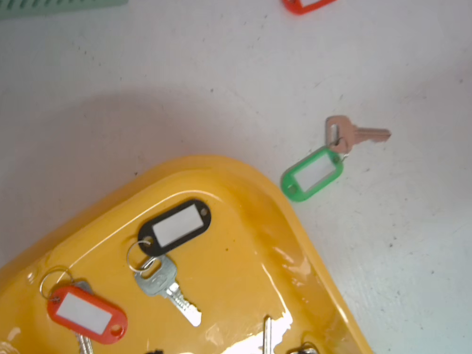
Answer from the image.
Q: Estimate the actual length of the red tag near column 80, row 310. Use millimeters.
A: 49 millimeters
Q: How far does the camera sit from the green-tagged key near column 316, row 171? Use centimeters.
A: 22 centimeters
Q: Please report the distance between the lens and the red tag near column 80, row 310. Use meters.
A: 0.19 meters
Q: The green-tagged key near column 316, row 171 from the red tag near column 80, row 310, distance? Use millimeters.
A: 175 millimeters
